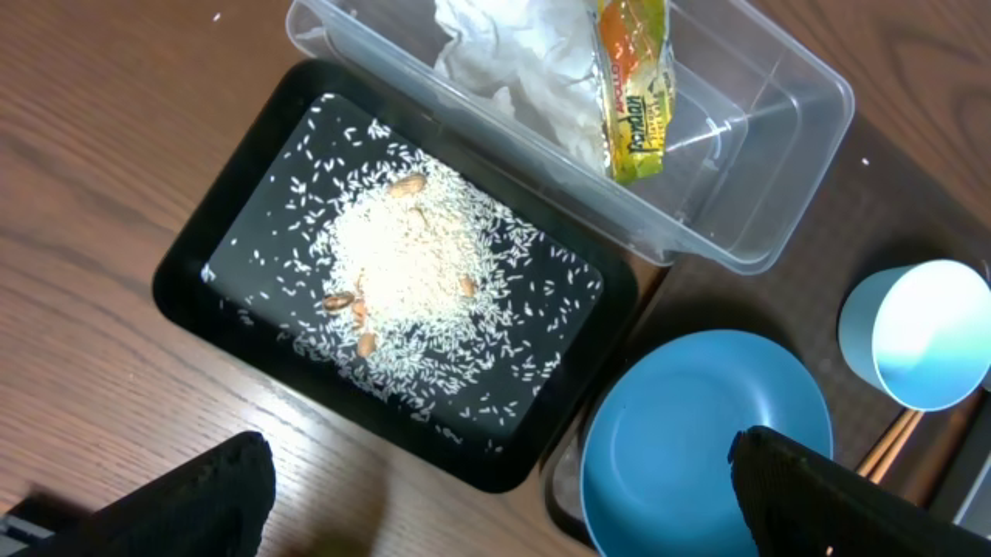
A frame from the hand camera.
Could you estimate how far the black tray seen at <490, 469> is from the fingertips of the gripper?
Roughly 11.9 in.

